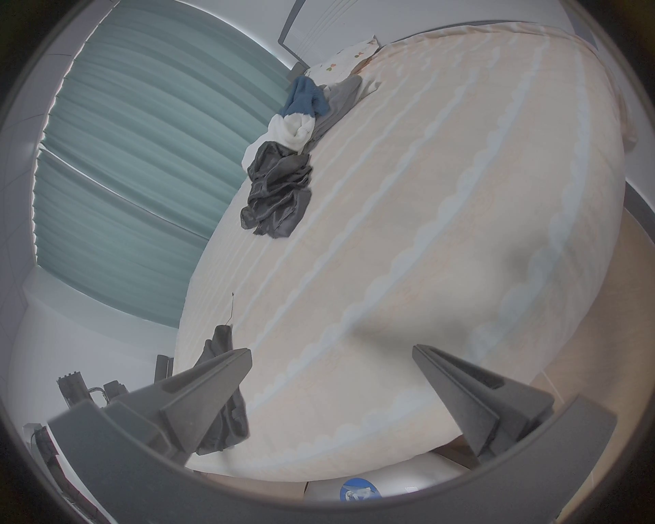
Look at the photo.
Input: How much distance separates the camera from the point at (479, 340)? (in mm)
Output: Looks like 77 mm.
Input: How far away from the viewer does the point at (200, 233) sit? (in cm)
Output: Depth: 154 cm.
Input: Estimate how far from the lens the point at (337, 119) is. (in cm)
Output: Around 36 cm.
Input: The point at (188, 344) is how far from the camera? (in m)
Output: Maybe 0.59 m.
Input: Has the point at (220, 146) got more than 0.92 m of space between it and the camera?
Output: yes
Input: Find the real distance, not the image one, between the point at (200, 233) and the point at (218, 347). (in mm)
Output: Just about 1704 mm.
